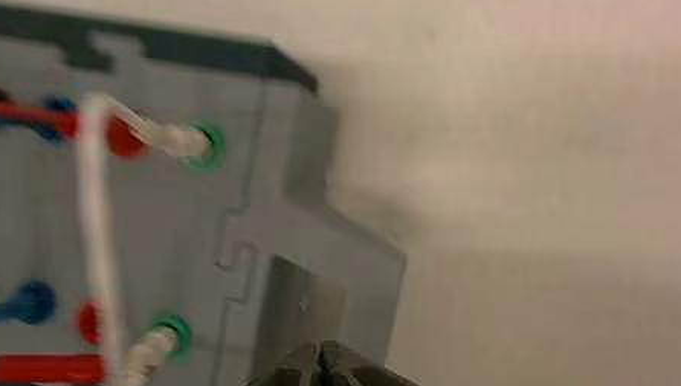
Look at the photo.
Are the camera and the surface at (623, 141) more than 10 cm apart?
Yes.
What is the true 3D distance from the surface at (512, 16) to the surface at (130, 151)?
14.1 cm.
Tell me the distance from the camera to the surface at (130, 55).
18.4 cm.
